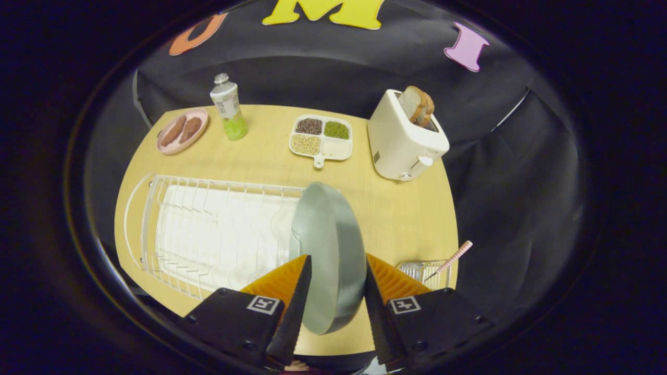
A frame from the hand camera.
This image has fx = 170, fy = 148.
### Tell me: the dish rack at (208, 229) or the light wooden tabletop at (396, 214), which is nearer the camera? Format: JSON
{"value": "dish rack"}

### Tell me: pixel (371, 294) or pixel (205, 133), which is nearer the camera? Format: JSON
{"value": "pixel (371, 294)"}

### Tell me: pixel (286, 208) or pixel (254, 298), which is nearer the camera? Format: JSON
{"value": "pixel (254, 298)"}

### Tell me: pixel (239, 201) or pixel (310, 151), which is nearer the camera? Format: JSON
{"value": "pixel (239, 201)"}

